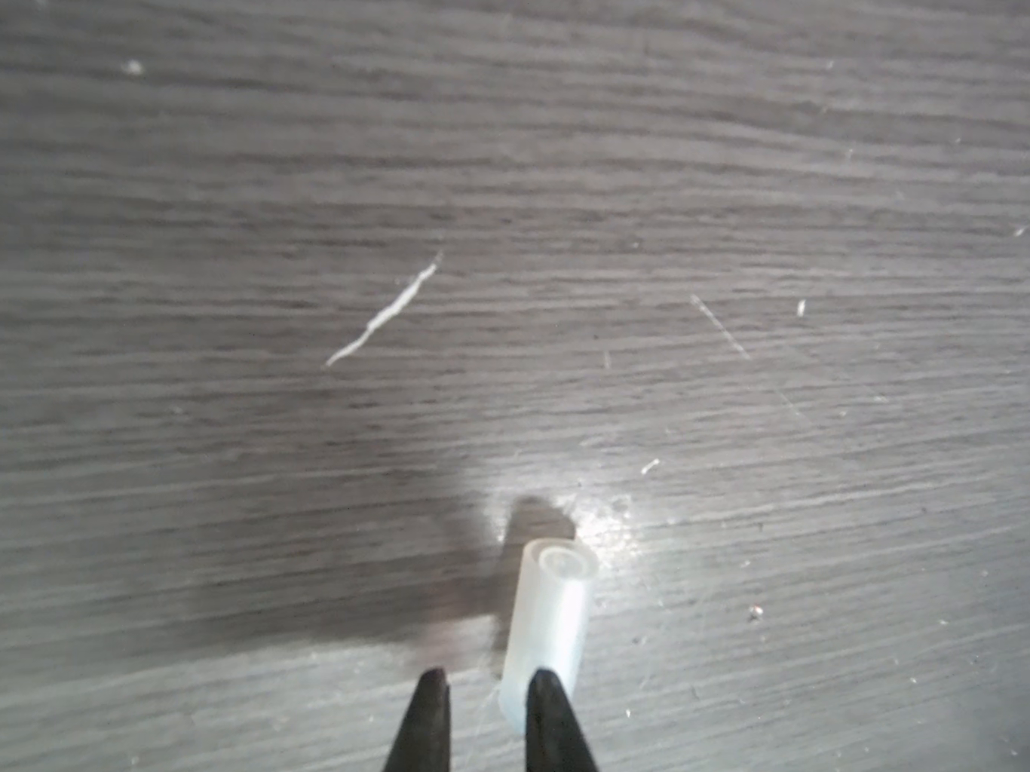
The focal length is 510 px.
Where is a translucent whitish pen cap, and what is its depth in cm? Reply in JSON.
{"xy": [550, 611], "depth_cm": 9.8}
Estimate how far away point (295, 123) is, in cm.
7.3
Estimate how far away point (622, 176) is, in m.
0.087
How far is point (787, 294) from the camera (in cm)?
10.1
